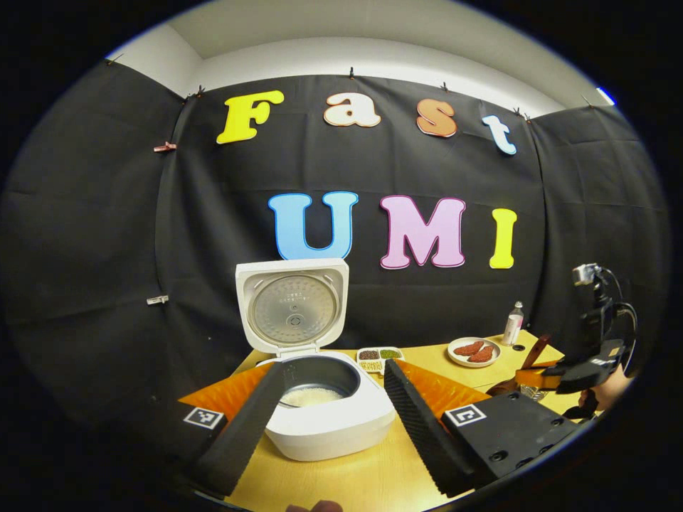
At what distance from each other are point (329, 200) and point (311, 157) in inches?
8.28

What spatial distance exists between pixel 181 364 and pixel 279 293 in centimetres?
82.4

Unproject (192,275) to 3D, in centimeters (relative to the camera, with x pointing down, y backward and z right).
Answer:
(9.0, -79.3, -61.4)

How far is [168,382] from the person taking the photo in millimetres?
622

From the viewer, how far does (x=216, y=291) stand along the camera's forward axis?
32.45 inches

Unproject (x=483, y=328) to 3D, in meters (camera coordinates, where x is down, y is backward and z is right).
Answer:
(0.370, -0.844, 0.654)

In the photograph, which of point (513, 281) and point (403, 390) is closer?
point (403, 390)

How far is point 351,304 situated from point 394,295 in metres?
0.169

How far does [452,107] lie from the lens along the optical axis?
29.62 inches

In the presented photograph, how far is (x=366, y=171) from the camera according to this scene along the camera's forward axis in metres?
0.806

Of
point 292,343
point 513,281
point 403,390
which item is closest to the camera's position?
point 403,390

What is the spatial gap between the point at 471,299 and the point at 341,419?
808 millimetres

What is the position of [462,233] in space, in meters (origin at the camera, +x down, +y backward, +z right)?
(-0.103, -0.820, 0.485)

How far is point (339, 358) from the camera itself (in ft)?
1.595

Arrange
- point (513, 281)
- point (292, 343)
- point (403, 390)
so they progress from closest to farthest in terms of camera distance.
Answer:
point (403, 390), point (292, 343), point (513, 281)

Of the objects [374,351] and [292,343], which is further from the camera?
[374,351]

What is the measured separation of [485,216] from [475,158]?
11.58 inches

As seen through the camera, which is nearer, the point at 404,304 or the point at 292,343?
the point at 292,343

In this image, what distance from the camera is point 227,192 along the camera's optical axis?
0.790 m

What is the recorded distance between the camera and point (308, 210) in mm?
813

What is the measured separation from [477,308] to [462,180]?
2.012 ft

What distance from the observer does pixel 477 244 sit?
820mm

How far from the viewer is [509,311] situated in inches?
32.92
